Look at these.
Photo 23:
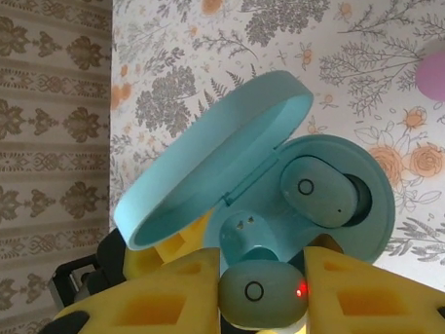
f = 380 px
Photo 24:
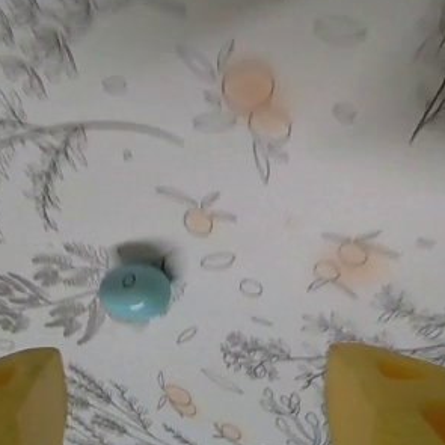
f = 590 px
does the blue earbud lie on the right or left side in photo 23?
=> right
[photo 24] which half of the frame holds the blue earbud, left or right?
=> left
